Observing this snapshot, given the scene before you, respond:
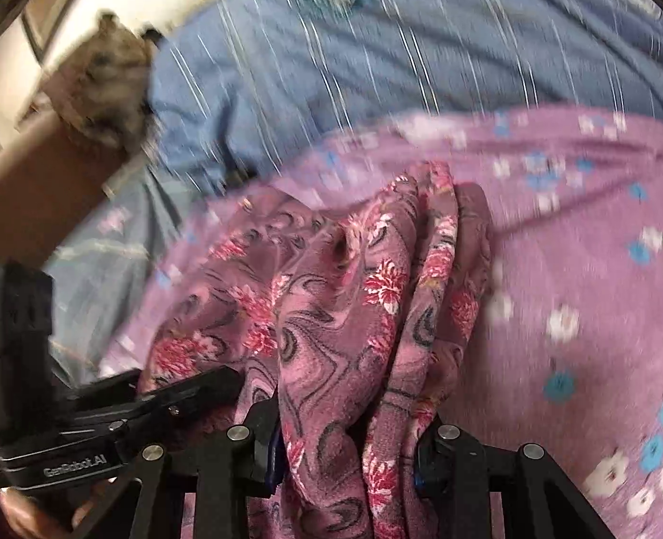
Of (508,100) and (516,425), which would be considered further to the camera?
(508,100)

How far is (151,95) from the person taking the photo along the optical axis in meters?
0.51

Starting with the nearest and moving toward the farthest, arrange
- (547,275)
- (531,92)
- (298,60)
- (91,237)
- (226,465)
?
(226,465)
(547,275)
(531,92)
(298,60)
(91,237)

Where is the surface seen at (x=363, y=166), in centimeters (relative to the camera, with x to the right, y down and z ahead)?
(4.0, -13.2, 35.8)

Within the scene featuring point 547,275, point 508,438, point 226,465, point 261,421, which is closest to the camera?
point 226,465

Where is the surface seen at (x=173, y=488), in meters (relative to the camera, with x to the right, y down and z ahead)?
(-0.044, 0.058, 0.055)

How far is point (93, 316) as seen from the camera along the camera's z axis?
0.34m

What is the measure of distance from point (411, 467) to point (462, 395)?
0.08m

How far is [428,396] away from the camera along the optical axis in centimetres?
9.0

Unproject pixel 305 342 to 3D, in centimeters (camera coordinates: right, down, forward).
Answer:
(-0.8, 2.4, 9.4)

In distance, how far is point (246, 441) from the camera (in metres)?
0.07

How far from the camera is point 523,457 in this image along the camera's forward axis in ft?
0.19

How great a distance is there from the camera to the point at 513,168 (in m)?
0.24

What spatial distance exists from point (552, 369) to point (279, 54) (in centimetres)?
54.0

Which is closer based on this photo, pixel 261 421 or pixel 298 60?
pixel 261 421

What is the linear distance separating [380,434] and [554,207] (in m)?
0.23

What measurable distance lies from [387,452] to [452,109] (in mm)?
425

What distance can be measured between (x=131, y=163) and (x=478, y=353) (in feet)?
2.80

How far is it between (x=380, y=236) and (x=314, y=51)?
425mm

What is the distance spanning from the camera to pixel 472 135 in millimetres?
294

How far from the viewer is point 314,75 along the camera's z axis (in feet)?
1.29

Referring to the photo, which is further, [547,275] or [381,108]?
[381,108]

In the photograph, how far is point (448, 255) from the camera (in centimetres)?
11.3
